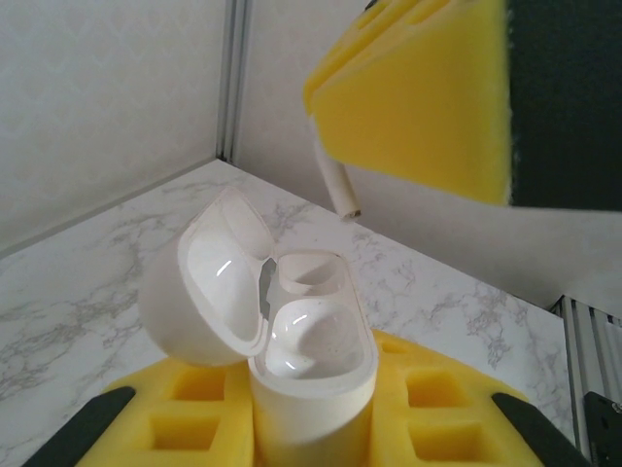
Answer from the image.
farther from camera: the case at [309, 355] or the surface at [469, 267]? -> The surface at [469, 267].
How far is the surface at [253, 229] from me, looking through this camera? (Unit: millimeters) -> 94 mm.
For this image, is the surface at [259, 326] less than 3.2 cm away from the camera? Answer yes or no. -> No.
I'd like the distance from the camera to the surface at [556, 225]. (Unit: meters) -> 0.63 m.
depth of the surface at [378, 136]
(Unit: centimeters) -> 7 cm.
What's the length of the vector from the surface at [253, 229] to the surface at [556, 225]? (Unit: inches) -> 27 in.
